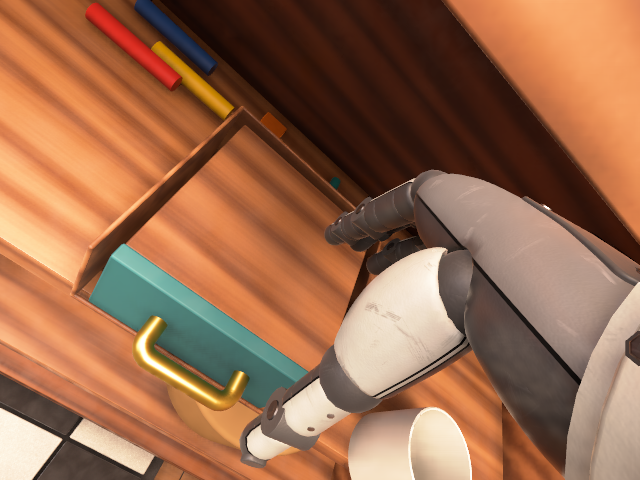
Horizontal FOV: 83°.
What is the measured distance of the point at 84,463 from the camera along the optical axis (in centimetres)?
89.4

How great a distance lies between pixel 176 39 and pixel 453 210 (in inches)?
21.27

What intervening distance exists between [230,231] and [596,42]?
0.27 meters

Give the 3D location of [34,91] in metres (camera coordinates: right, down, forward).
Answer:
(-0.290, -0.151, 0.366)

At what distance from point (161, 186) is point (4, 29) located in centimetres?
27.9

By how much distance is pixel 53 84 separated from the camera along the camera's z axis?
38.1 centimetres

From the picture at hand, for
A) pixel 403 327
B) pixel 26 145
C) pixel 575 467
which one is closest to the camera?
pixel 575 467

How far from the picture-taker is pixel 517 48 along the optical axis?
0.316 ft

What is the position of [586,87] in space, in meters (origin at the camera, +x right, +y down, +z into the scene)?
(0.072, -0.041, 0.097)

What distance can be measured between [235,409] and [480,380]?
416mm

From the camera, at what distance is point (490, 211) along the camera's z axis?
79 millimetres

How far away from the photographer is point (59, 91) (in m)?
0.38

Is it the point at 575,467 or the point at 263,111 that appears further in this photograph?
the point at 263,111

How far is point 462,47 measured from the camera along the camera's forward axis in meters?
0.45

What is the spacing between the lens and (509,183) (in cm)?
54.8

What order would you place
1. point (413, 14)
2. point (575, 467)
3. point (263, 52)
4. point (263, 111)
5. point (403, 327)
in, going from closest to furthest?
1. point (575, 467)
2. point (403, 327)
3. point (413, 14)
4. point (263, 52)
5. point (263, 111)

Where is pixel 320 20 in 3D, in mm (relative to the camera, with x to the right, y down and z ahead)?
(1, -292, 479)

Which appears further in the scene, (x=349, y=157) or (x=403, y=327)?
(x=349, y=157)

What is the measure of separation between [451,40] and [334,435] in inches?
19.42

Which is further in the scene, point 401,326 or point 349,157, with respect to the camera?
point 349,157

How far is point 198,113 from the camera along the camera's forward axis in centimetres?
48.6

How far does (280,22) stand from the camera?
0.50m

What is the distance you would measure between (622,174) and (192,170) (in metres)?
0.36
